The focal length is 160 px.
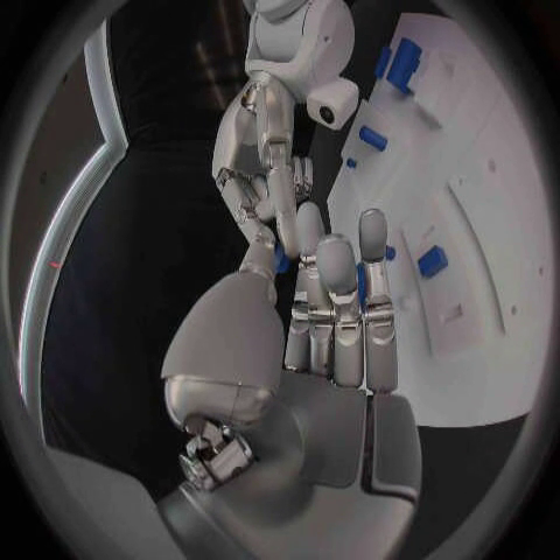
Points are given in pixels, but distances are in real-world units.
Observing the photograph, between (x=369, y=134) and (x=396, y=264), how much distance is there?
0.428 ft

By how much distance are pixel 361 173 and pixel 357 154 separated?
3.3cm

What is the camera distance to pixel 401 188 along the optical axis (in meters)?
0.136

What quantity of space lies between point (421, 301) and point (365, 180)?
170 mm

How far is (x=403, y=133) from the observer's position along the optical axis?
0.124 m

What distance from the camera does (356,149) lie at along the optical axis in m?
0.223

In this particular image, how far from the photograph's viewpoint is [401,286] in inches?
5.47

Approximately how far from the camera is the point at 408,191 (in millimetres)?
127

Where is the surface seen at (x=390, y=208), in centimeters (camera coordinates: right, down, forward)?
(13.1, -7.0, 15.8)

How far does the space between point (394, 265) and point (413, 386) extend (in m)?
0.105

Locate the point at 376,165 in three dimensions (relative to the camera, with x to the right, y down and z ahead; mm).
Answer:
(133, -130, 178)

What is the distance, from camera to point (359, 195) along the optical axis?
22.7 cm

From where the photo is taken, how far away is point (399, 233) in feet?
0.472

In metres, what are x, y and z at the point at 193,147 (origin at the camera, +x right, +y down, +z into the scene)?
(-0.798, -0.958, 1.103)

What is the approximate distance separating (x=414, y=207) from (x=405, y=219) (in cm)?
1.6

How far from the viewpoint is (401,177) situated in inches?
5.31

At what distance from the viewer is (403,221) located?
0.138m
